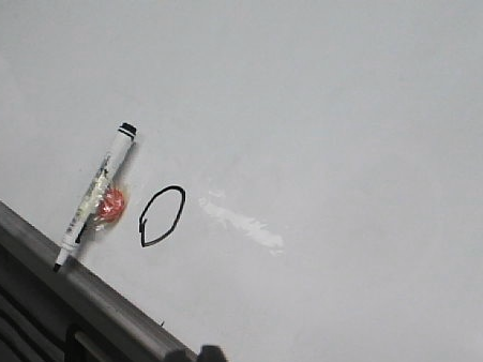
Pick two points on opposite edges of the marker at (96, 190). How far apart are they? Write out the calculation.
Actual span ≈ 13.8 cm
Opposite edges: (55, 271), (130, 126)
Span in pixels = √((130 − 55)² + (271 − 126)²) = 163 px
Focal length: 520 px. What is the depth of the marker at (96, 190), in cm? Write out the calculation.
Distance = focal length × actual span ÷ span in pixels = 520 × 13.8 ÷ 163 = 44.0 cm
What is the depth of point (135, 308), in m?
0.412
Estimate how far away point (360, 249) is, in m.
0.323
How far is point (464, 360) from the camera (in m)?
0.279
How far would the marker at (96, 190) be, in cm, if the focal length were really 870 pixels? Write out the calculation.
Distance = focal length × actual span ÷ span in pixels = 870 × 13.8 ÷ 163 = 73.7 cm
